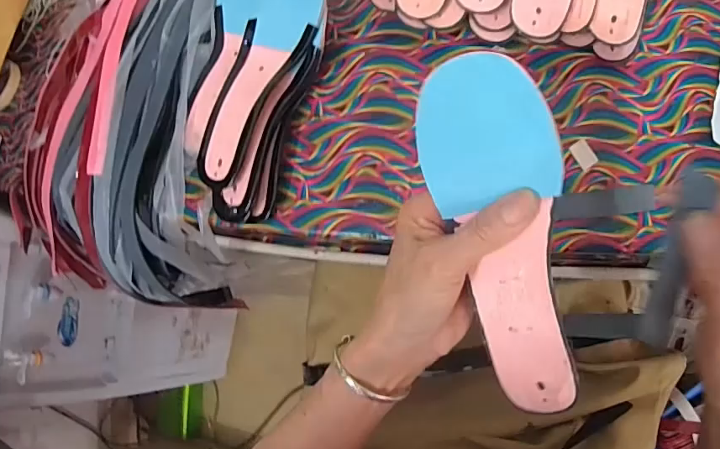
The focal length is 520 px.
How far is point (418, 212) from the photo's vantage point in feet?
0.98

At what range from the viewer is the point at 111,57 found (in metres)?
0.52

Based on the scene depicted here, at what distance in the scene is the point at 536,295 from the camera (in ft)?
0.90

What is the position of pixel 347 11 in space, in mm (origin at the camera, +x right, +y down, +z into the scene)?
(-17, -214, 495)

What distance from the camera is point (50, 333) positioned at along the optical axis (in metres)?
0.70

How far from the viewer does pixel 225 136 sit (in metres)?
0.46

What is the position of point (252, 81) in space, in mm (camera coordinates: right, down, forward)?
(-103, -131, 464)

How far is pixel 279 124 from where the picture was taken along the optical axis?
46.7cm

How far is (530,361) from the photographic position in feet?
0.96

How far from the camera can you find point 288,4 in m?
0.46

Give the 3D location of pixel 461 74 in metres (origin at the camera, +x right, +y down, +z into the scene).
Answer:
(0.049, -0.074, 0.244)

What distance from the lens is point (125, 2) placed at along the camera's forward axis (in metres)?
0.53
